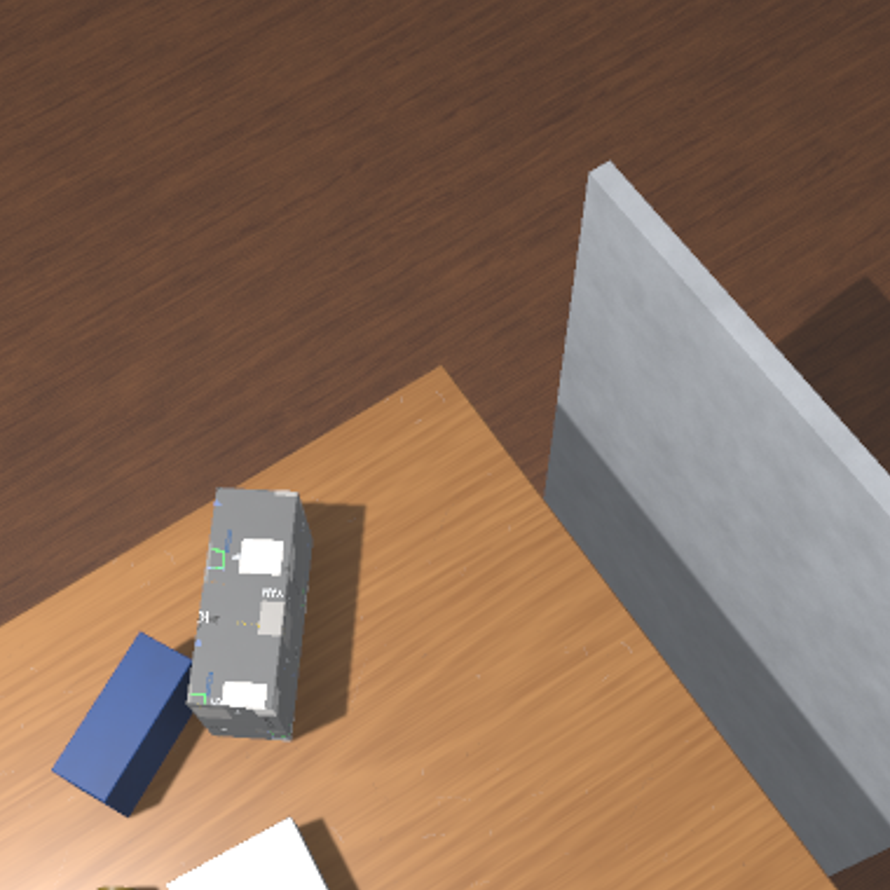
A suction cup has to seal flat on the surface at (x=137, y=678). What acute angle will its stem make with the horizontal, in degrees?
90
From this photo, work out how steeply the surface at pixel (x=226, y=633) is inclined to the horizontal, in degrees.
0
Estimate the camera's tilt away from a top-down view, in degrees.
25
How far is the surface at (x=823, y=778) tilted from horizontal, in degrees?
90
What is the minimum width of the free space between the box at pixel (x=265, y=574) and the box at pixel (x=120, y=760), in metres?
0.007
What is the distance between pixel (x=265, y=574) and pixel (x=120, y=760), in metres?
0.170
